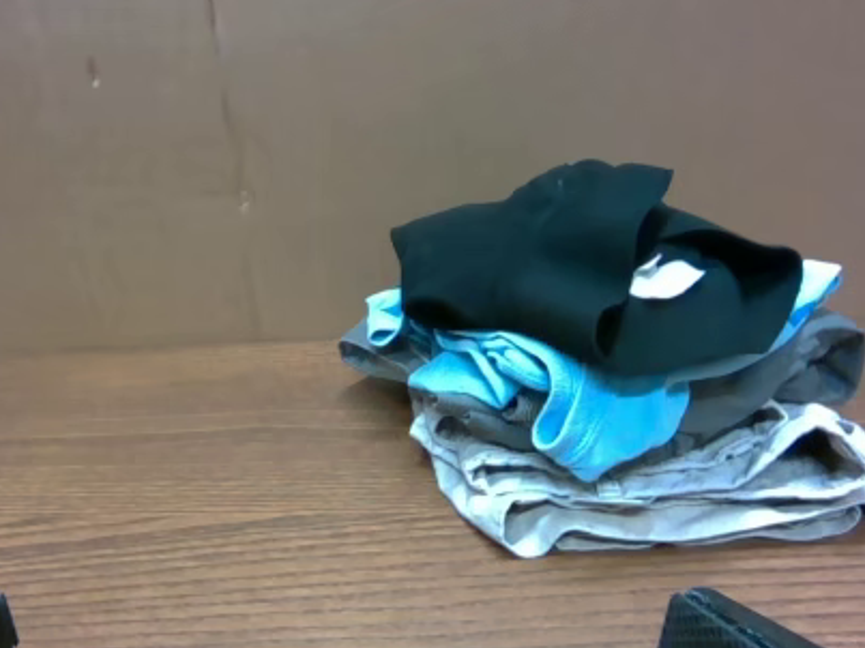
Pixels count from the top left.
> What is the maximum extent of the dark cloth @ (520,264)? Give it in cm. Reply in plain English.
In the real world, the longest dimension of the dark cloth @ (520,264) is about 21 cm.
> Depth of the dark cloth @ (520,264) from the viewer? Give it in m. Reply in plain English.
In this image, the depth of the dark cloth @ (520,264) is roughly 0.38 m.
